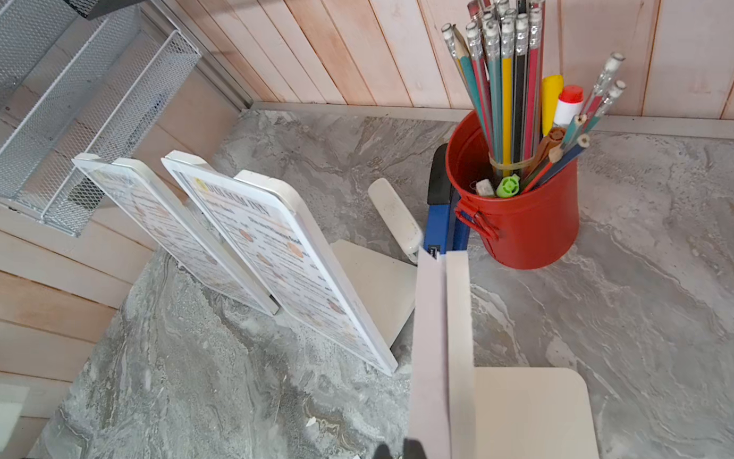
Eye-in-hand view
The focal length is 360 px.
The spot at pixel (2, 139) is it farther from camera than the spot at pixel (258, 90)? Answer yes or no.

no

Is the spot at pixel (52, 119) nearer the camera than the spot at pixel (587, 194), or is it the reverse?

the spot at pixel (587, 194)

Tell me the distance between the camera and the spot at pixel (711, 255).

0.254 m

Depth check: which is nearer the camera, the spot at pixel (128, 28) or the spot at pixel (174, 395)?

the spot at pixel (174, 395)

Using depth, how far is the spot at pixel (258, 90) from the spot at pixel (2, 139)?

0.381 m

